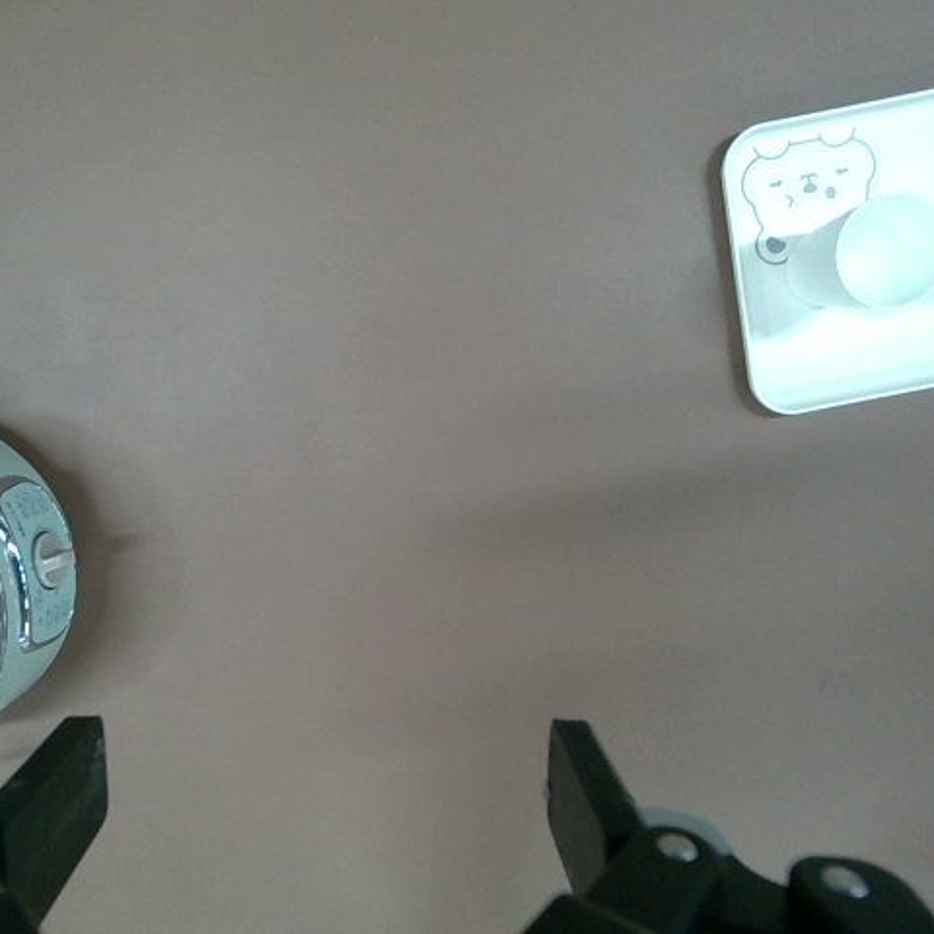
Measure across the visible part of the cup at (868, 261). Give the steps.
Actual span ≈ 7.1 cm
Opposite edges: (868, 201), (868, 306)
Span in the image = 306 − 201 = 105 px
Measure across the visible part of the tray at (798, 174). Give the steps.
Actual span ≈ 22.0 cm
Opposite edges: (852, 108), (892, 393)
Span in the image = √((892 − 852)² + (393 − 108)²) = 288 px
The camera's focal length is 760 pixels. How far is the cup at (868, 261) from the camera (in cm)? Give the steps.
Depth = focal length × actual span ÷ span in the image = 760 × 7.1 ÷ 105 = 51.4 cm
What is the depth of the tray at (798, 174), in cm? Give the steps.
Depth = focal length × actual span ÷ span in the image = 760 × 22.0 ÷ 288 = 58.1 cm
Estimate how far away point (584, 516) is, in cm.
60.9
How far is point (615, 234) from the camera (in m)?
0.58
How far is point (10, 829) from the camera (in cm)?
11.5
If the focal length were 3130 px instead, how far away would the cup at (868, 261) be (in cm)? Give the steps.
Depth = focal length × actual span ÷ span in the image = 3130 × 7.1 ÷ 105 = 211.6 cm
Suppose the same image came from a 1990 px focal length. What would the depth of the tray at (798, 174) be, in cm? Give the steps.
Depth = focal length × actual span ÷ span in the image = 1990 × 22.0 ÷ 288 = 152.0 cm
